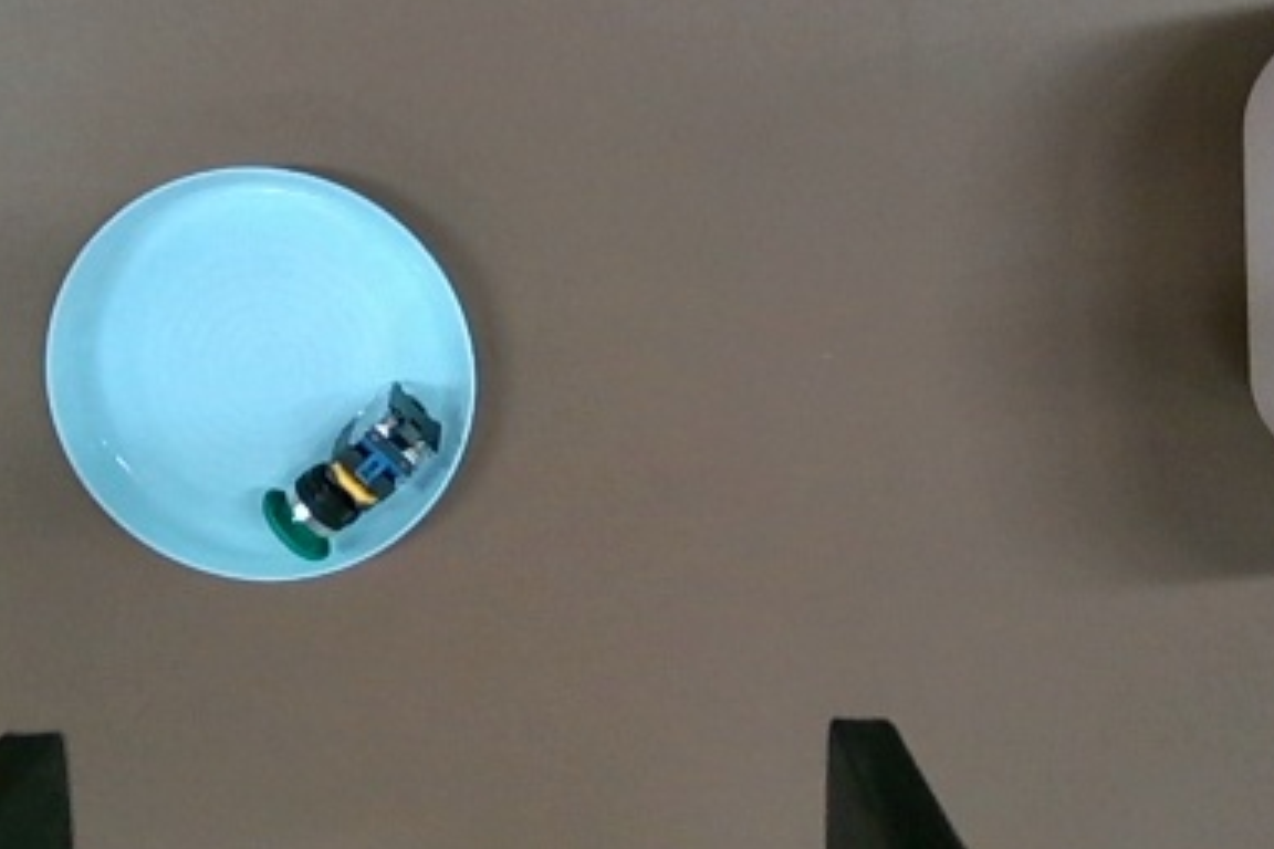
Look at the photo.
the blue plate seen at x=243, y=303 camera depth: 56.0 centimeters
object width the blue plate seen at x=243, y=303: 18.3 centimeters
